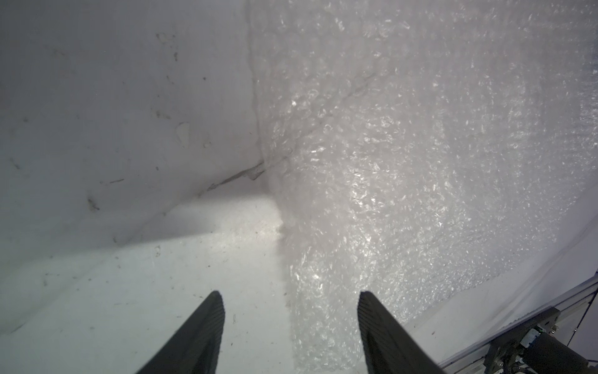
L/R offset to the bubble wrap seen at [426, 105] from the tips?

right by 0.09 m

Question for the scene: gripper goes 0.21 m ahead in its facing direction — is the bubble wrap still beyond it?

no

